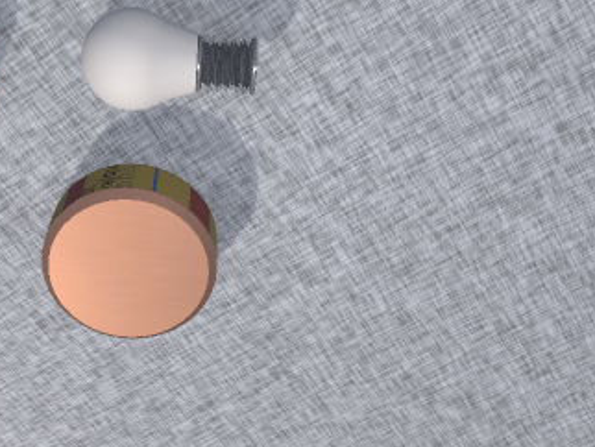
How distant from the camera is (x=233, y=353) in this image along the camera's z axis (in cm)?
50.5

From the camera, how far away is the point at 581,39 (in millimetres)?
435

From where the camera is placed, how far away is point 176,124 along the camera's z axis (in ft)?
1.437

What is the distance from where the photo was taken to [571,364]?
52.5cm

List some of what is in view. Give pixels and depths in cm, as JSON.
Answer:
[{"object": "bulb", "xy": [159, 60], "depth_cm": 38.1}, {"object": "can", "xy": [130, 252], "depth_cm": 42.9}]
